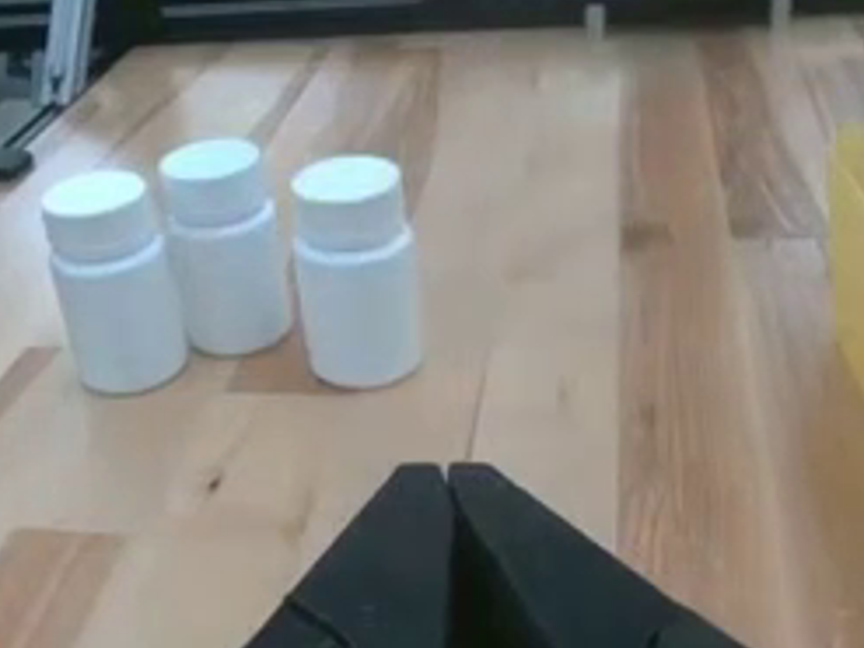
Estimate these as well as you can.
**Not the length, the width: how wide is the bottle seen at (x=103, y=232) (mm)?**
39

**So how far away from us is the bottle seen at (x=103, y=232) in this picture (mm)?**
369

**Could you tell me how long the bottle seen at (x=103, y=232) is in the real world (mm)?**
77

